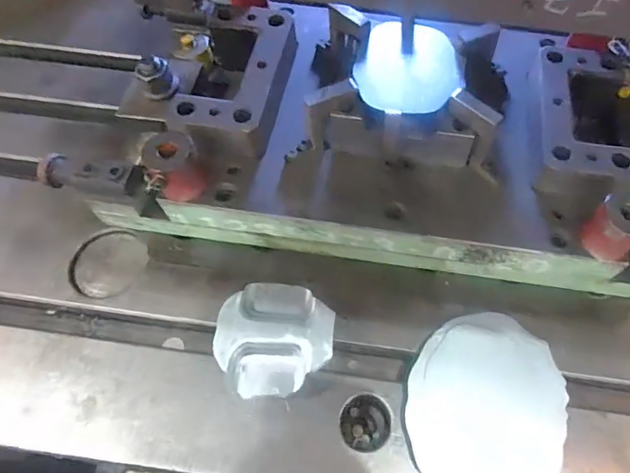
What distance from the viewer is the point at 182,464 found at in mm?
514

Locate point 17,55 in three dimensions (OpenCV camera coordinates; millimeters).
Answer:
(-399, -249, 700)

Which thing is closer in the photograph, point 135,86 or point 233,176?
point 233,176

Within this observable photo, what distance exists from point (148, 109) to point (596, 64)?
0.54 m

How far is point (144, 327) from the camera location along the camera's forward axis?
61.0 cm

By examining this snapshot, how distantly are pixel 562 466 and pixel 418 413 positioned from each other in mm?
151

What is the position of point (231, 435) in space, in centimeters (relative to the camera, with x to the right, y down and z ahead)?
(-8.0, 19.7, 51.6)

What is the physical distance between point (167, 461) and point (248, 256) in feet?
0.74

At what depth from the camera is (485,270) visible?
54.0cm

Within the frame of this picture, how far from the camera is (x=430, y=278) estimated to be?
22.45 inches

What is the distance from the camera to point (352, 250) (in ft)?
1.89

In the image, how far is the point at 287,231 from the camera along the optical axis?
1.759 ft

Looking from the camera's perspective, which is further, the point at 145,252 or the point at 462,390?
the point at 145,252

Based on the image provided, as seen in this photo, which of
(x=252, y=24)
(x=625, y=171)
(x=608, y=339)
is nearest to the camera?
(x=625, y=171)

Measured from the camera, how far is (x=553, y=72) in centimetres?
52.6

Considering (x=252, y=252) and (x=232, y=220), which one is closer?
(x=232, y=220)

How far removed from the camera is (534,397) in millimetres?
480

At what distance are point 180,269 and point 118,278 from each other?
68 millimetres

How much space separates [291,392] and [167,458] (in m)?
0.14

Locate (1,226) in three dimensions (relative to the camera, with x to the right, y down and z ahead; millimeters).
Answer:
(-366, -15, 627)

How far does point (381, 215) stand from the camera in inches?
20.43

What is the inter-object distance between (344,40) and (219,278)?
1.044ft

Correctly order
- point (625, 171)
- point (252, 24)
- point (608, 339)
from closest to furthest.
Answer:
1. point (625, 171)
2. point (608, 339)
3. point (252, 24)
